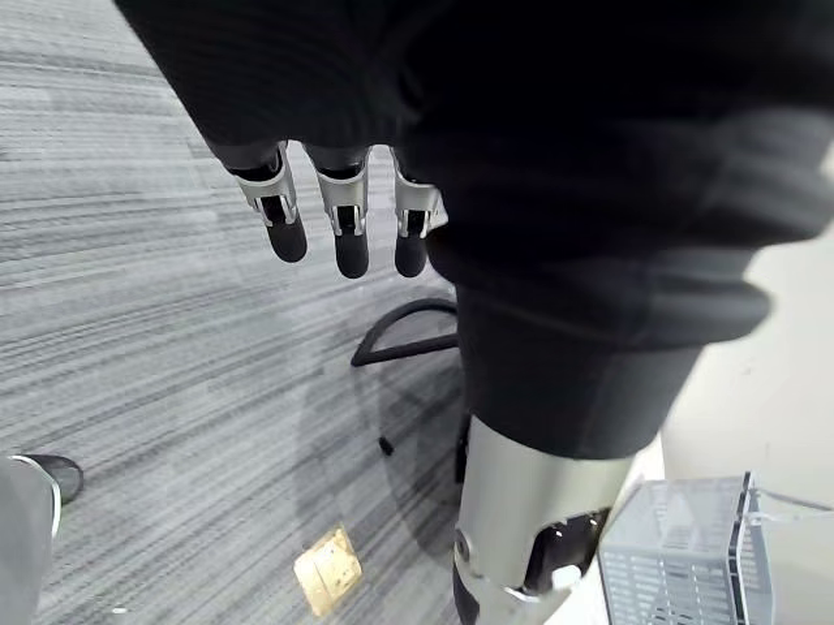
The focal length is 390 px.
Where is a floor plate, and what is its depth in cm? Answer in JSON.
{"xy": [326, 570], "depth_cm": 71.8}
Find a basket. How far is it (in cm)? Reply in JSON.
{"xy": [676, 555], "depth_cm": 59.1}
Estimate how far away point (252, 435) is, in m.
0.661
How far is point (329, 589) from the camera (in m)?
0.716
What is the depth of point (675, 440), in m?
1.129
